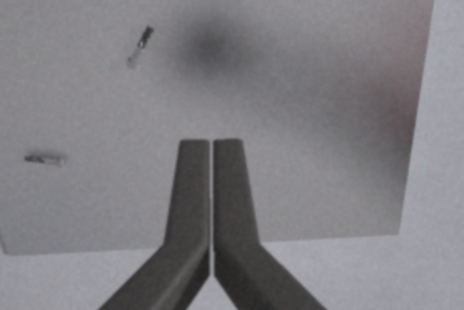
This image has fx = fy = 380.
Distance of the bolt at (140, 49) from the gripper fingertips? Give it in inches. My estimate: 3.3in.
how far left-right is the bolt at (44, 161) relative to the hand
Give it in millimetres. 85mm to the left, roughly.
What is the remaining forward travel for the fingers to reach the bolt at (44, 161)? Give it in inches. Around 2.1in forward.
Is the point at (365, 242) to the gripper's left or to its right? From what I can see, right.
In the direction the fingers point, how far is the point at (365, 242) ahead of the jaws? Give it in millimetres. 35mm more.
